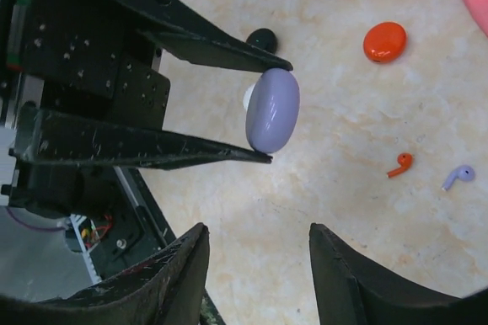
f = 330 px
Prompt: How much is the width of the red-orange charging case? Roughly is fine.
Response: Approximately 5 cm.

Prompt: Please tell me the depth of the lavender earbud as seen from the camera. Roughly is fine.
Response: Approximately 32 cm.

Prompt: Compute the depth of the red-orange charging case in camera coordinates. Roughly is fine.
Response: Approximately 38 cm.

